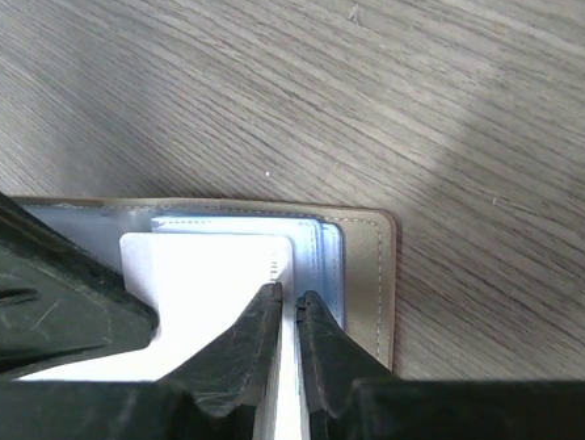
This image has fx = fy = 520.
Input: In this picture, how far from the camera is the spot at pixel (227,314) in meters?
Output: From the lens, the spot at pixel (227,314) is about 0.159 m away.
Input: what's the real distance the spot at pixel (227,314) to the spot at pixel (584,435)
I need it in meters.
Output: In the real scene, the spot at pixel (227,314) and the spot at pixel (584,435) are separated by 0.134 m, point to point.
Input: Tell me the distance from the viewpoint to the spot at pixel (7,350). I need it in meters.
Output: In this image, the depth of the spot at pixel (7,350) is roughly 0.149 m.
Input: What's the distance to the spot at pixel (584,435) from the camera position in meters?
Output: From the viewpoint of this photo, the spot at pixel (584,435) is 0.031 m away.
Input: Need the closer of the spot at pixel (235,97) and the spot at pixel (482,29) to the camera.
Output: Measured from the camera, the closer of the spot at pixel (235,97) and the spot at pixel (482,29) is the spot at pixel (482,29).
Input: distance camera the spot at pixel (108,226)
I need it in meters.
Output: From where the picture was taken, the spot at pixel (108,226) is about 0.160 m away.
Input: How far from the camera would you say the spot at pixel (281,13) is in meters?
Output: Relative to the camera, the spot at pixel (281,13) sits at a depth of 0.145 m.
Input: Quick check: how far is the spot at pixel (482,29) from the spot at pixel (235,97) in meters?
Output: The 3D distance between the spot at pixel (482,29) and the spot at pixel (235,97) comes to 0.074 m.
